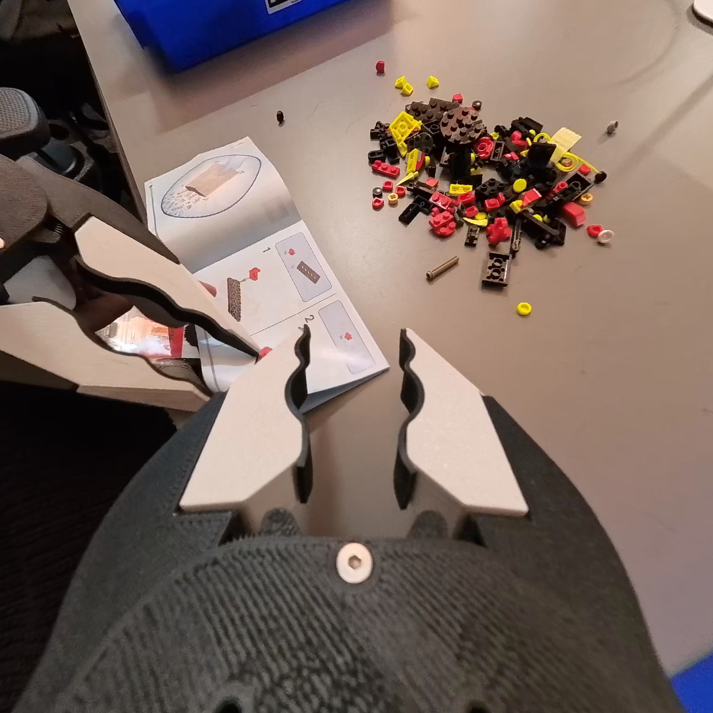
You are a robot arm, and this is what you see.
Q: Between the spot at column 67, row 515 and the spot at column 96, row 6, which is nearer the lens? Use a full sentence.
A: The spot at column 96, row 6 and the spot at column 67, row 515 differ in depth, and the closer of them is the spot at column 67, row 515.
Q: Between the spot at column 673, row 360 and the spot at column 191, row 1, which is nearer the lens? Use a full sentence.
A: The spot at column 191, row 1 and the spot at column 673, row 360 differ in depth, and the closer of them is the spot at column 673, row 360.
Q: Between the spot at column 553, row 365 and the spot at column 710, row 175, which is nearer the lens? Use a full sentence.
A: The spot at column 710, row 175 and the spot at column 553, row 365 differ in depth, and the closer of them is the spot at column 553, row 365.
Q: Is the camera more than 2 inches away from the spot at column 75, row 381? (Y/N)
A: Y
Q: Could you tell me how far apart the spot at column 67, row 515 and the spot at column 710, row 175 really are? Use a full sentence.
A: Measured point to point, the spot at column 67, row 515 and the spot at column 710, row 175 are 18 inches apart.
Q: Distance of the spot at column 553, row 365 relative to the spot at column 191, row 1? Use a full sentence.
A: Between the spot at column 191, row 1 and the spot at column 553, row 365, the distance is 17 inches.
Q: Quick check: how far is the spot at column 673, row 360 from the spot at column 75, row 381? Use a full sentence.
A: Between the spot at column 673, row 360 and the spot at column 75, row 381, the distance is 12 inches.
